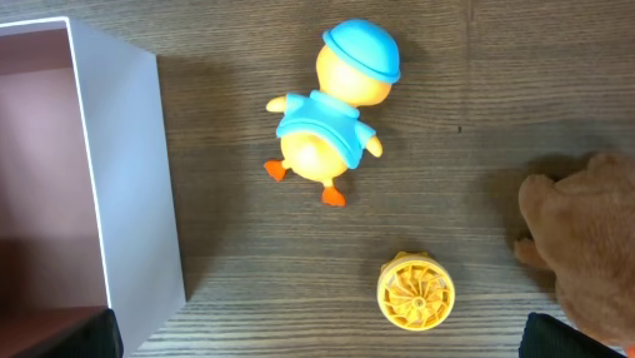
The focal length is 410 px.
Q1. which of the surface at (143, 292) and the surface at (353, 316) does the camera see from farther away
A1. The surface at (353, 316).

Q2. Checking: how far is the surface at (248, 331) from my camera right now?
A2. 310 millimeters.

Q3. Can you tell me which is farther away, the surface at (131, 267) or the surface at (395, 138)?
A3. The surface at (395, 138).

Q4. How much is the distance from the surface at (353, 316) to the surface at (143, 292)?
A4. 147 millimeters.

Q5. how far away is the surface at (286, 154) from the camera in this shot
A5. 258 millimeters.

